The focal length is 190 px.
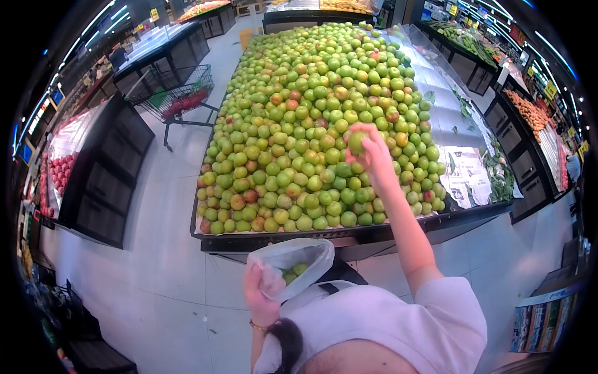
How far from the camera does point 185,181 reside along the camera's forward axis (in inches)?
60.61

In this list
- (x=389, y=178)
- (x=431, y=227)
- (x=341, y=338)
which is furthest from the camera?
(x=431, y=227)

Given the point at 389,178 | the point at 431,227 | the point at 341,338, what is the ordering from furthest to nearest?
the point at 431,227, the point at 389,178, the point at 341,338

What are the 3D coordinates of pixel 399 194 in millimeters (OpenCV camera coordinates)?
(168, 1, 301)

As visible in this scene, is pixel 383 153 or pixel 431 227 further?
pixel 431 227

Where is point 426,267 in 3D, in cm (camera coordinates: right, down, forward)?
(23.5, 13.9, 28.6)

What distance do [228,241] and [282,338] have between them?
0.420 m

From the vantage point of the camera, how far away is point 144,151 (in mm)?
1616

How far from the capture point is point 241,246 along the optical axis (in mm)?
581

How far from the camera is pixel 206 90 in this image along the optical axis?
139.1cm

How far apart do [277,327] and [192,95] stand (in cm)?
174.8

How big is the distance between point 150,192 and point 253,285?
76.33 inches

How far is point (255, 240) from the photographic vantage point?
0.585 m

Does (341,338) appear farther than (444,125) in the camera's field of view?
No

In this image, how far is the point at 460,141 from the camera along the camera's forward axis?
1.991ft

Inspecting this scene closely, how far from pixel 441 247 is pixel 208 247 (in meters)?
1.705

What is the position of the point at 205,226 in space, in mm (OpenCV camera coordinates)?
(-274, 93, 487)

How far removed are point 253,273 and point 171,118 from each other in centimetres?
187.4

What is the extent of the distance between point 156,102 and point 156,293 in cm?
171.2

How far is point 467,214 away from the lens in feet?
1.718

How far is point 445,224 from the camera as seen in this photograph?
0.560 m

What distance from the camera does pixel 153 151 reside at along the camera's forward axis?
1.714 m
